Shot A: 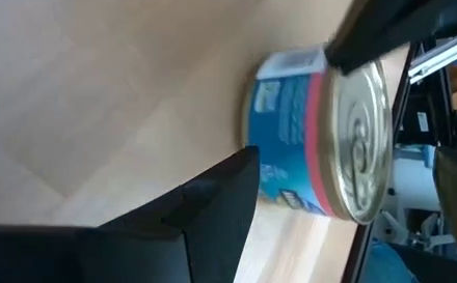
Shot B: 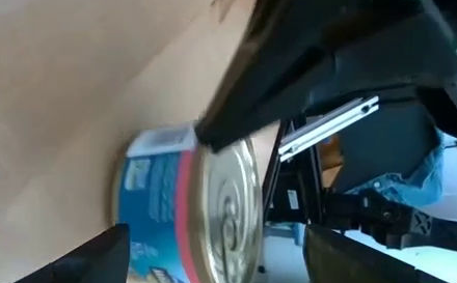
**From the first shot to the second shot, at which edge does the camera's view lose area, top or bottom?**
bottom

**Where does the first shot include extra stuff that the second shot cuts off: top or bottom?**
bottom

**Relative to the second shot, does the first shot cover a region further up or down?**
down

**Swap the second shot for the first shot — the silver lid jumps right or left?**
right

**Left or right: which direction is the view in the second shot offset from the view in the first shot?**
right

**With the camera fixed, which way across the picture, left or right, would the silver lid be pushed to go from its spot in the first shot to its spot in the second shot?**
left

